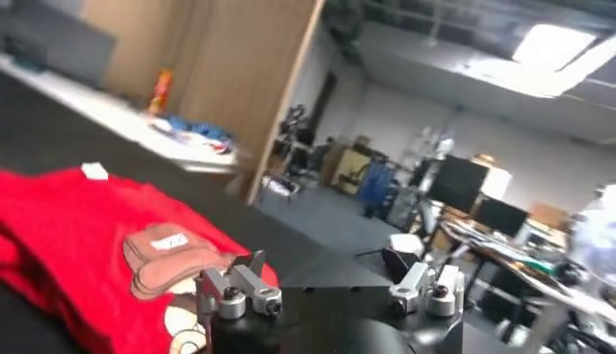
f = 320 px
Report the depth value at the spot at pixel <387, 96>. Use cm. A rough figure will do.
566 centimetres
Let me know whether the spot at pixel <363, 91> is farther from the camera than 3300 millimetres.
yes
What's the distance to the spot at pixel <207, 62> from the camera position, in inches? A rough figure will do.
60 inches
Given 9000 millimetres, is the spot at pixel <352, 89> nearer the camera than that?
yes
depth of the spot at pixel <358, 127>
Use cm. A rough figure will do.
576 centimetres
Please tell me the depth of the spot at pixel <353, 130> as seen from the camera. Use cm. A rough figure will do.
578 centimetres
